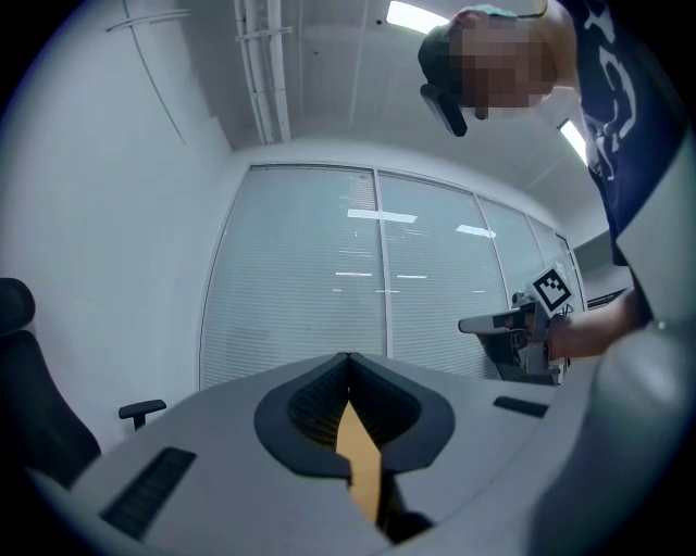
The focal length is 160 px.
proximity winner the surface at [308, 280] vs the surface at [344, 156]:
surface at [308, 280]
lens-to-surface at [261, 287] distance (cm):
88
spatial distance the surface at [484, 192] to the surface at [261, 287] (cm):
233
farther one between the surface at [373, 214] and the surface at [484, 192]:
surface at [484, 192]
